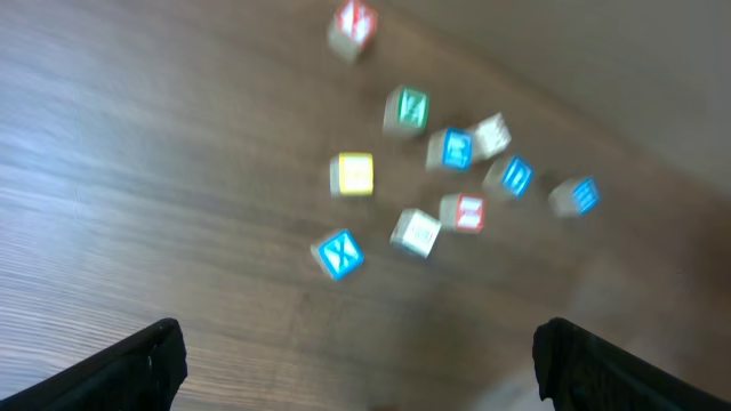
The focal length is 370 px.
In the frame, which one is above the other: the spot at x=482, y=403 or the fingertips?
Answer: The fingertips.
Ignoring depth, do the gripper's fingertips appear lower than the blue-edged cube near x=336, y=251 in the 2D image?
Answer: Yep.
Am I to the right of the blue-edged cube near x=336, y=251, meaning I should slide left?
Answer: Yep.
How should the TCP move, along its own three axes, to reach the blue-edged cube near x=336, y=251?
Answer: Left: 24 mm, then down: 98 mm, then forward: 190 mm.
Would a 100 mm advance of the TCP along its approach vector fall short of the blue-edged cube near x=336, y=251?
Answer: Yep.
